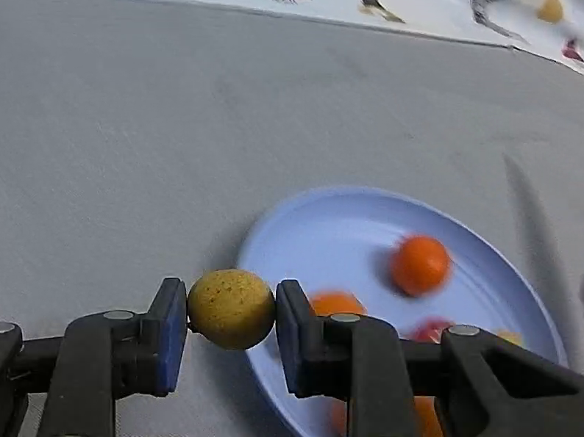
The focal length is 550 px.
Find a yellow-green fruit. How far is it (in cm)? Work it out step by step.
Position in the image: (232, 304)
Opposite edges: (231, 269), (231, 349)
Size in pixels = 349 − 269 = 80 px
Actual size ≈ 2.2 cm
Depth = focal length × actual size / size in pixels = 550 × 2.2 / 80 = 15.1 cm
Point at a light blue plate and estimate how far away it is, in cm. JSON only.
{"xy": [333, 238], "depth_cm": 32.1}
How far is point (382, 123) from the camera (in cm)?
46.0
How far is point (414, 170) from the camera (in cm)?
41.8
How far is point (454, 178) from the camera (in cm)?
42.5
